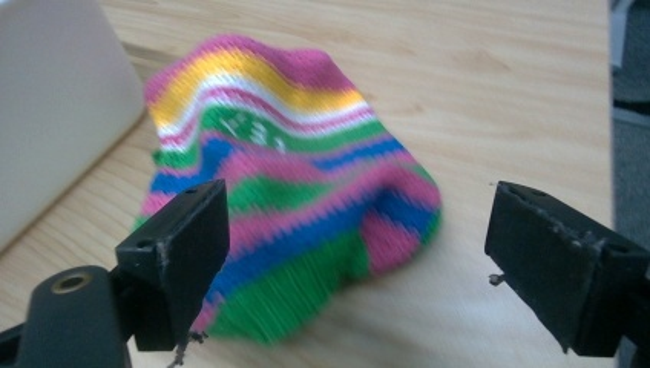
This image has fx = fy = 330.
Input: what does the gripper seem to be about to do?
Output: pick up the striped knit item
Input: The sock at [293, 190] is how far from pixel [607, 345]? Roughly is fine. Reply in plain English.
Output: Estimated: 11 cm.
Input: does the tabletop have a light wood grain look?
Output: yes, it looks like pale wood with visible grain.
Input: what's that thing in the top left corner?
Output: a plain white box-like object
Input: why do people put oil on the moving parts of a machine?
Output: it cuts down friction so the parts move smoothly and wear out slower.
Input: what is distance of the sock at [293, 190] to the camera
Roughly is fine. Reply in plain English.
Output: About 14 cm.
